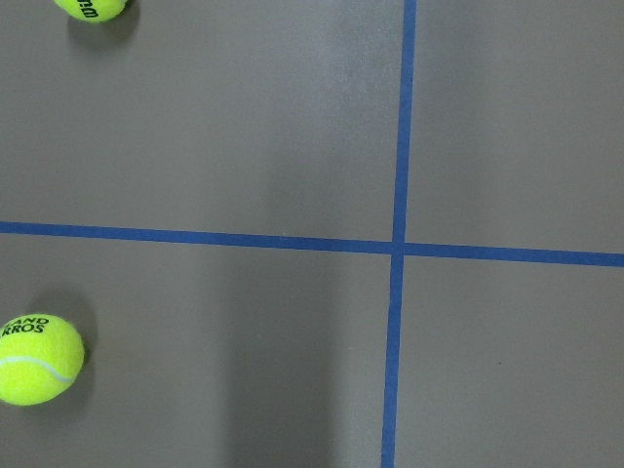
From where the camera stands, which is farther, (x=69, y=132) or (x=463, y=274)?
(x=69, y=132)

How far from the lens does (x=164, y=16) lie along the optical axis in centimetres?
40.2

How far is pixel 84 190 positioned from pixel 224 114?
5.57 inches

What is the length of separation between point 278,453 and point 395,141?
0.884 feet

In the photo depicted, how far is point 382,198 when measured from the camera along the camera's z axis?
1.205 ft

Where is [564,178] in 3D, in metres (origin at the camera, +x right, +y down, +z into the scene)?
(0.198, -0.042, 0.353)

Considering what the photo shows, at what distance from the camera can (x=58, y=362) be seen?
33.3cm

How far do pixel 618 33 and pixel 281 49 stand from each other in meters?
0.27

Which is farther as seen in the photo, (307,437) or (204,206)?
(204,206)

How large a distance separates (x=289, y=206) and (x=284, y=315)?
0.09 metres

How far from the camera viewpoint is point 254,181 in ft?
1.25

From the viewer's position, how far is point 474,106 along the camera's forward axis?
36.5 centimetres

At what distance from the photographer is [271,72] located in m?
0.39

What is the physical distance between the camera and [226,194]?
0.38m

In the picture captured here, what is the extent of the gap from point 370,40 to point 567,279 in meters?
0.25

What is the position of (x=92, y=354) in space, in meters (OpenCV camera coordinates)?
(-0.187, 0.104, 0.383)

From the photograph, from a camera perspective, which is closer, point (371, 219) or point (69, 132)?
point (371, 219)

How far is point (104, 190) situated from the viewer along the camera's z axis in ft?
1.29

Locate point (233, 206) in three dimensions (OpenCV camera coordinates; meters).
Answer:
(-0.066, -0.022, 0.380)

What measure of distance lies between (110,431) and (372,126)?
33.6 centimetres

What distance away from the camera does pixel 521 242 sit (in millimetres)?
353
